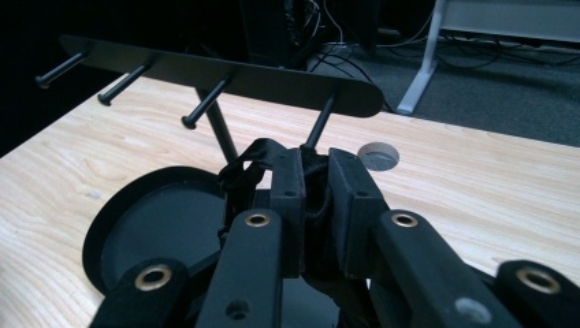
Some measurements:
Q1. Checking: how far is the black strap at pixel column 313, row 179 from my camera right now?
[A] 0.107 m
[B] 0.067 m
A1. [A] 0.107 m

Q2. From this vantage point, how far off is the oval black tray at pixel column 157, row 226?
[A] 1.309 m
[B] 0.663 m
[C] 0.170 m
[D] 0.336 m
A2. [D] 0.336 m

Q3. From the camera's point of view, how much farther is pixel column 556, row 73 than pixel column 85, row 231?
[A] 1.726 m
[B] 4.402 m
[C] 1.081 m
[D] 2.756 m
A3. [C] 1.081 m

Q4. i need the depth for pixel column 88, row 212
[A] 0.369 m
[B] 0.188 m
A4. [A] 0.369 m

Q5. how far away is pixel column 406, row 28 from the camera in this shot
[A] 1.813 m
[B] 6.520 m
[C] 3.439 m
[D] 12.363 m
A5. [A] 1.813 m

